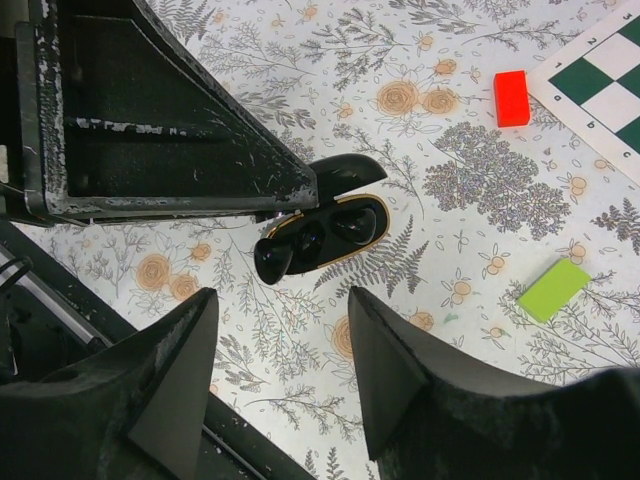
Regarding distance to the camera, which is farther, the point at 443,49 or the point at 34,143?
the point at 443,49

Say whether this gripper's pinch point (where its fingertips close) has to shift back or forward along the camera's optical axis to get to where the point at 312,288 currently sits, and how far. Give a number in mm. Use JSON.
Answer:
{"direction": "forward", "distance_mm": 248}

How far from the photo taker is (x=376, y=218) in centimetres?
17.5

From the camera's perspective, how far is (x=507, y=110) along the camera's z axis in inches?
15.76

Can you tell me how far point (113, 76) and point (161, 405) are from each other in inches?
3.81

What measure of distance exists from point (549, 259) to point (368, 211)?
257 mm

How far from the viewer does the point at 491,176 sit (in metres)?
0.40

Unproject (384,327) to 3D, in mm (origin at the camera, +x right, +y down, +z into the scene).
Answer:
(15, 21, 105)

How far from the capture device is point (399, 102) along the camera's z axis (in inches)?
17.19

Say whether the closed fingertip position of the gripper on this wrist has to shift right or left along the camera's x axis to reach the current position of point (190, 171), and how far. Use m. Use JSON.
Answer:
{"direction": "left", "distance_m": 0.027}

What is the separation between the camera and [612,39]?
413 mm

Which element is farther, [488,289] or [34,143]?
[488,289]

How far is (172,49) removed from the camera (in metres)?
0.13

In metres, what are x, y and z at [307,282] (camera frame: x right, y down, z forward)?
(-0.012, 0.039, 0.399)

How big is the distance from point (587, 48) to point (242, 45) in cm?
34.9

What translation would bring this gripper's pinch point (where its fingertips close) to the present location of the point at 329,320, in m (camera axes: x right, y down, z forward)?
(0.021, 0.051, 0.236)

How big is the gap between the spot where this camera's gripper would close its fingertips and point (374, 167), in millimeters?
58

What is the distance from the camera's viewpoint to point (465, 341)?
1.179 ft

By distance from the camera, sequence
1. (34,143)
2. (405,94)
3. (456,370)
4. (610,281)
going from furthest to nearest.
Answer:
(405,94), (610,281), (34,143), (456,370)

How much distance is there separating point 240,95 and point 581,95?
1.086ft

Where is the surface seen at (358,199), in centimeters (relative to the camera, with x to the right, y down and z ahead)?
(1.5, -1.6, 17.4)

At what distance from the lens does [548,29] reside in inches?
16.90

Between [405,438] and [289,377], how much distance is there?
1.027ft

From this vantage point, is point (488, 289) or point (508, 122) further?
point (508, 122)

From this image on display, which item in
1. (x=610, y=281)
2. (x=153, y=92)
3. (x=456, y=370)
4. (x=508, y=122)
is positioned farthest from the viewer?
(x=508, y=122)

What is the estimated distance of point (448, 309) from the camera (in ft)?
1.21

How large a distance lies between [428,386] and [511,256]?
0.33m
